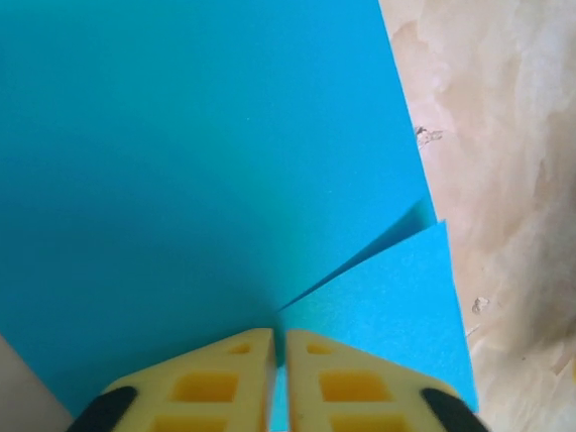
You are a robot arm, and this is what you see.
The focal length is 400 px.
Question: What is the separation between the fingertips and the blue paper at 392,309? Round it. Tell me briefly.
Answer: Around 4 cm to the blue paper at 392,309.

